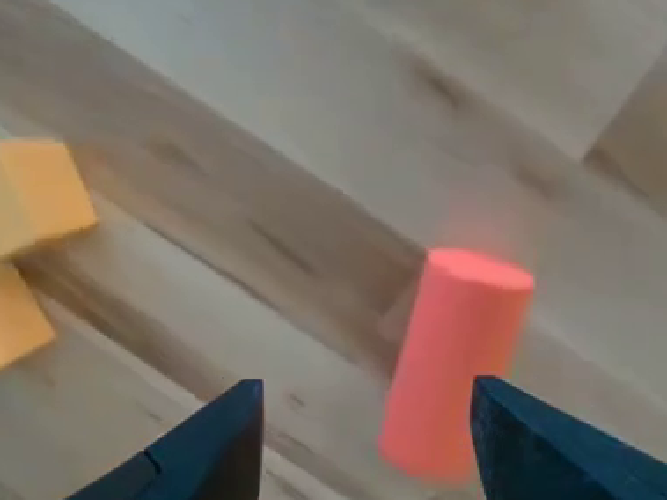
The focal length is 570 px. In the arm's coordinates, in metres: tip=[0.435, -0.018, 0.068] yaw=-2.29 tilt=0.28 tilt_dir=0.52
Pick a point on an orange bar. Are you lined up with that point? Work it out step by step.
Orange bar: at (474, 289)
Spot straight below the gripper: (407, 315)
Offset right in the image ≈ 0.018 m
Offset up in the image ≈ 0.010 m
Image right, in the arm's axes = (cos(yaw), sin(yaw)) = (cos(-2.29), sin(-2.29)) = (-0.659, -0.752)
Image up, in the arm's axes = (-sin(yaw), cos(yaw)) = (0.752, -0.659)
Move = offset right × image right + offset up × image up = 0.018 × (-0.659, -0.752) + 0.010 × (0.752, -0.659) = (-0.004, -0.020) m
Goal = tip + move = (0.435, -0.018) + (-0.004, -0.020) = (0.431, -0.038) m
Length of the move = √((-0.004)² + (-0.020)²) = 0.02040 m
Lined up (within 0.02 m)? 0.02040 ≥ 0.02, so no
